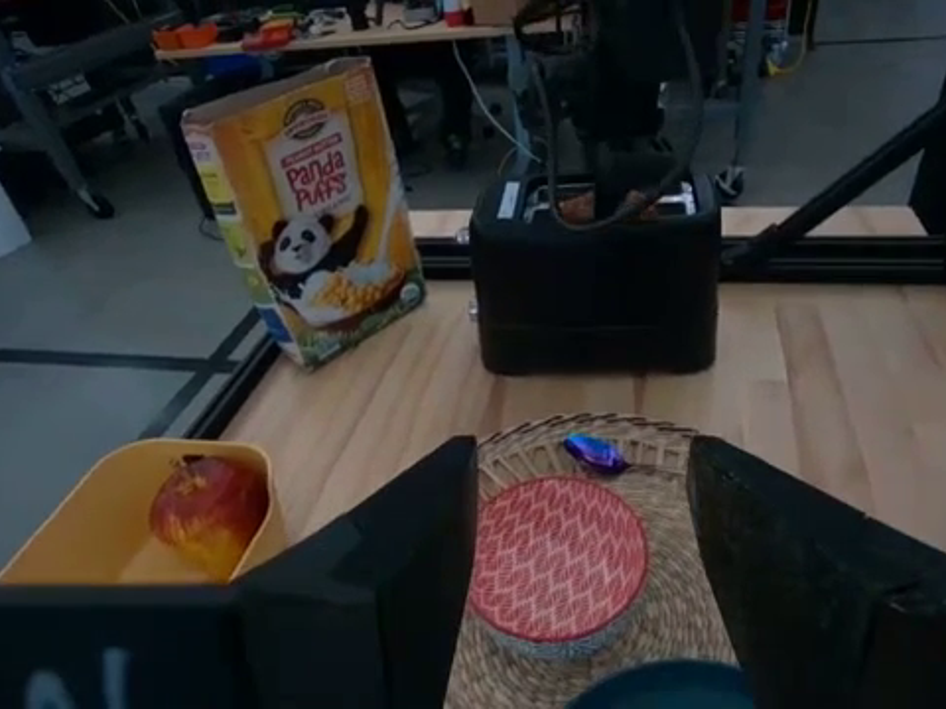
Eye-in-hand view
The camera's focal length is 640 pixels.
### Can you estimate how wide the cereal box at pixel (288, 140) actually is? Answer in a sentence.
Edge to edge, the cereal box at pixel (288, 140) spans 18.6 centimeters.

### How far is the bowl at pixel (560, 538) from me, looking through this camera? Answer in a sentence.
The camera is separated from the bowl at pixel (560, 538) by 40.5 centimeters.

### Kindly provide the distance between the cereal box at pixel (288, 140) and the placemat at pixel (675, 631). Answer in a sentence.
Measured point to point, the cereal box at pixel (288, 140) and the placemat at pixel (675, 631) are 50.0 centimeters apart.

